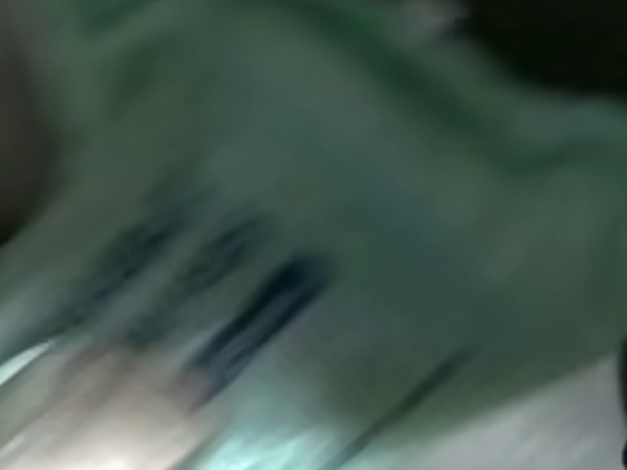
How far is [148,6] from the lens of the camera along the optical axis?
0.096 m

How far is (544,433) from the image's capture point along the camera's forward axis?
0.113 metres

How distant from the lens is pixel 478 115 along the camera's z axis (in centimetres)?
9.3

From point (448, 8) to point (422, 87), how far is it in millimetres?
12

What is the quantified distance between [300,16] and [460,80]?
0.063 feet

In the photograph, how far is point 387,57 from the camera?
0.302 ft

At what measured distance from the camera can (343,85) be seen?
0.297 ft

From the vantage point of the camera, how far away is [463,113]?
9.3 centimetres

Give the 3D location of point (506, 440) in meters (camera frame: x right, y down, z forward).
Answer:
(0.025, 0.027, 0.115)

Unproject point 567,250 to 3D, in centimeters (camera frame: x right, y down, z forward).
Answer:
(2.7, 0.1, 9.5)

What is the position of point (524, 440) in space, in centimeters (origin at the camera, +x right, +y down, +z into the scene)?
(2.7, 2.6, 11.4)

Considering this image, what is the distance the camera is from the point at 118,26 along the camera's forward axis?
0.097m

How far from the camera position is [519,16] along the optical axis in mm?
96

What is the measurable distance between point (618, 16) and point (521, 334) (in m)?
0.037

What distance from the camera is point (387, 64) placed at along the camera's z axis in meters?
0.092
